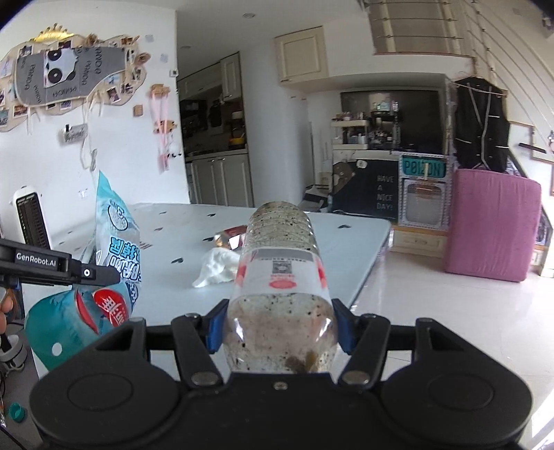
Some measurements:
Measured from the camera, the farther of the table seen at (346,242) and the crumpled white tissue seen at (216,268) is the table.
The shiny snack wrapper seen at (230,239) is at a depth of 50 cm.
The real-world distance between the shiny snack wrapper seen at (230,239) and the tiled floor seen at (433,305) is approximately 140 cm.
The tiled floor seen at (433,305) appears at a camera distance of 136 cm.
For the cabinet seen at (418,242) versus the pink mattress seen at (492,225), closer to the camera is the pink mattress.
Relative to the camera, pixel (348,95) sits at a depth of 218 cm.
